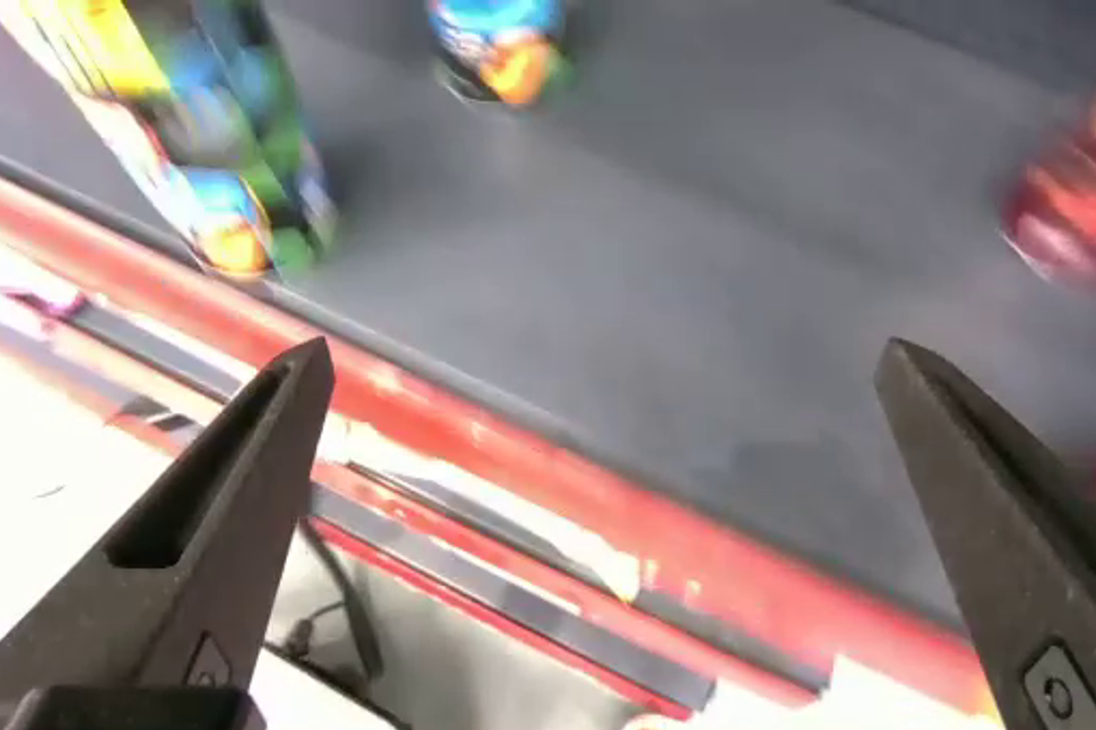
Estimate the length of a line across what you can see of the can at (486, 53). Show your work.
Physical size ~ 5.8 cm
Opposite edges: (438, 53), (563, 53)
Size in the image = 563 - 438 = 125 px
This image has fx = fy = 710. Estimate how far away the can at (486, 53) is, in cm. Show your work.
Depth = focal length * physical size / size in the image = 710 * 5.8 / 125 = 32.9 cm
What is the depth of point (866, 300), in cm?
31.8
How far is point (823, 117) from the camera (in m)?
0.360
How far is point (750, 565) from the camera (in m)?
0.280
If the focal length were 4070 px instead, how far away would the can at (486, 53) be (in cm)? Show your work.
Depth = focal length * physical size / size in the image = 4070 * 5.8 / 125 = 188.8 cm
